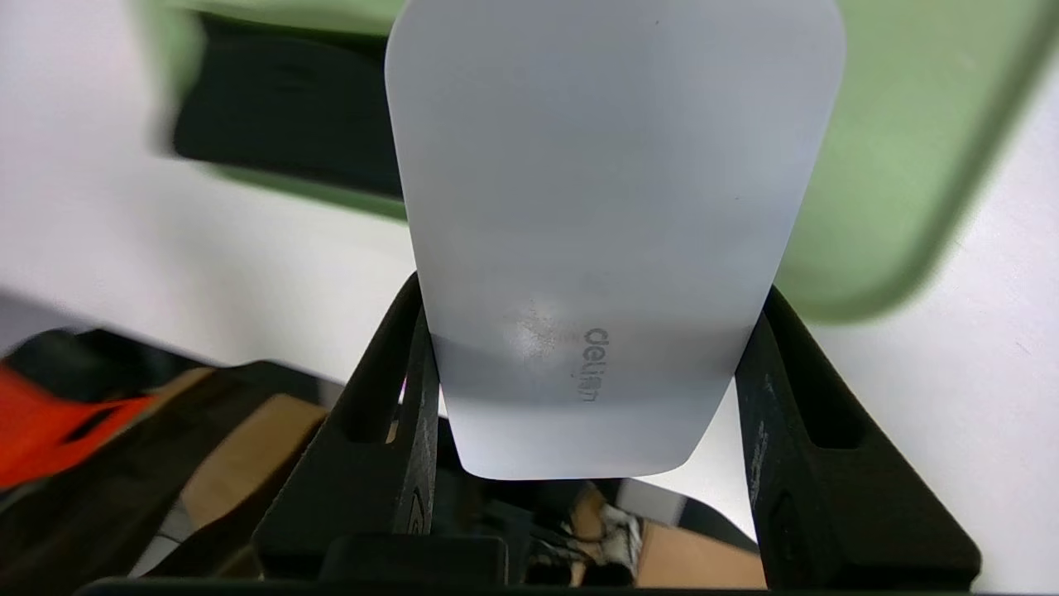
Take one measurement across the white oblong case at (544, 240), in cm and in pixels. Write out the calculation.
Actual span ≈ 7.0 cm
Opposite edges: (412, 240), (788, 240)
Span in the image = 788 - 412 = 376 px
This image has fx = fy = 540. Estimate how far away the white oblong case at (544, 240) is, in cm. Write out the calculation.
Distance from the camera = focal length × actual span / span in the image = 540 × 7.0 / 376 = 10.1 cm
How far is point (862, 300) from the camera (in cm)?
23.5
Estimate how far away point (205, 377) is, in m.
0.425
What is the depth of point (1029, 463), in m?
0.247
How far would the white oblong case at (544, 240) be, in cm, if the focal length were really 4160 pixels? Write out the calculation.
Distance from the camera = focal length × actual span / span in the image = 4160 × 7.0 / 376 = 77.4 cm
